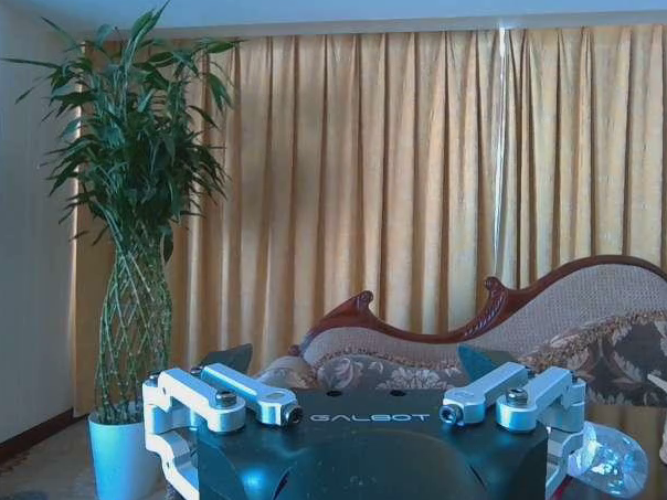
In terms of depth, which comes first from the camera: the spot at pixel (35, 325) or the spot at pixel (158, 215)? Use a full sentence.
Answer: Between the spot at pixel (35, 325) and the spot at pixel (158, 215), the one more in the foreground is the spot at pixel (158, 215).
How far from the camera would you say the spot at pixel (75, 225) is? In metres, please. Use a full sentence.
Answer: Relative to the camera, the spot at pixel (75, 225) sits at a depth of 2.62 m.
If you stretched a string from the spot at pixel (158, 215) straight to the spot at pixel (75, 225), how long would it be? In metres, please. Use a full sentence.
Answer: As the crow flies, the spot at pixel (158, 215) to the spot at pixel (75, 225) is 1.07 m.
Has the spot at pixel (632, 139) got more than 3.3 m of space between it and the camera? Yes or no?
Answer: no
